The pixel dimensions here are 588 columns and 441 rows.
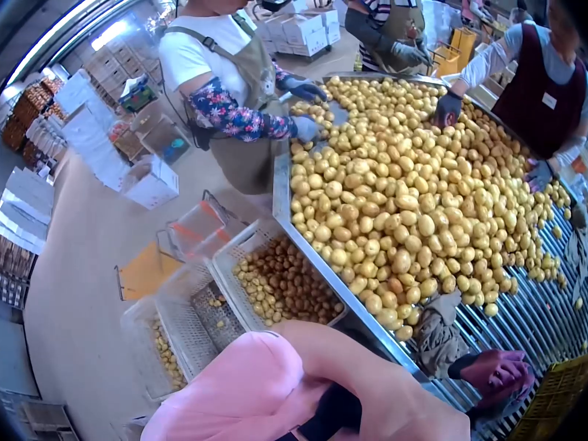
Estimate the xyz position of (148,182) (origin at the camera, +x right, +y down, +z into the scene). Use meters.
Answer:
(-1.236, -0.322, 1.623)

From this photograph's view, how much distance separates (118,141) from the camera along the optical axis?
1.728 m

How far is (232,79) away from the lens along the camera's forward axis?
1.751 feet

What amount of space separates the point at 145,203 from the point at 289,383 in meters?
2.207

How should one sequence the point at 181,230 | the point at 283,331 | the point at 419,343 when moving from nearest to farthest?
the point at 283,331 → the point at 419,343 → the point at 181,230

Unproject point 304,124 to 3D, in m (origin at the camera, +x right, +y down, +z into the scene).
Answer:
(0.037, -0.315, 0.698)

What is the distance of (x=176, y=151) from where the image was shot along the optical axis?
1.982 metres

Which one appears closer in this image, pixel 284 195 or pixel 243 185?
pixel 284 195

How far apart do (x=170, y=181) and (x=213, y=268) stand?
4.296 ft

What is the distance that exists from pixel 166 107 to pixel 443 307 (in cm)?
256.9

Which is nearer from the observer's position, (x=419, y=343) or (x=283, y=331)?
(x=283, y=331)

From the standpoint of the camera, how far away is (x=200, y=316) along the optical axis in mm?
1090

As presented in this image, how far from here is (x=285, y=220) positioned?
0.646m

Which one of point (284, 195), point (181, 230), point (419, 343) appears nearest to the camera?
point (419, 343)

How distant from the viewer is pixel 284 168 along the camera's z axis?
738 mm

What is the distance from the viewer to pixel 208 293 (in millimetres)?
1155

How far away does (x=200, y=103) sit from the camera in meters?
0.492

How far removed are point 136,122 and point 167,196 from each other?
2.813 ft

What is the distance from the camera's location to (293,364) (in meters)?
0.226

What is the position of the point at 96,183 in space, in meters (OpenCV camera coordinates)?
(-2.299, -0.416, 1.864)

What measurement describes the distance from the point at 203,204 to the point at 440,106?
1.002 meters

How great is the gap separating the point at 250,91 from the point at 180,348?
1.037 m
